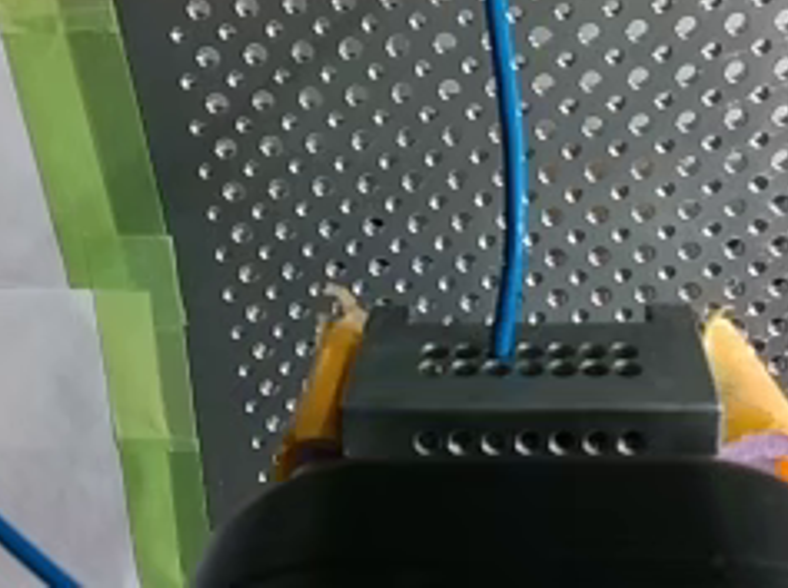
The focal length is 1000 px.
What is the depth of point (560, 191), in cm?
43.8
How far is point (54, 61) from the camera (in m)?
0.423
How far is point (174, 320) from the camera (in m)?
0.467
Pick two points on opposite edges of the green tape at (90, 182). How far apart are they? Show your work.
Real size ≈ 4.7 cm
Edge pixels: (47, 192), (148, 169)
Size in the image = √((148 - 47)² + (192 - 169)²) = 104 px
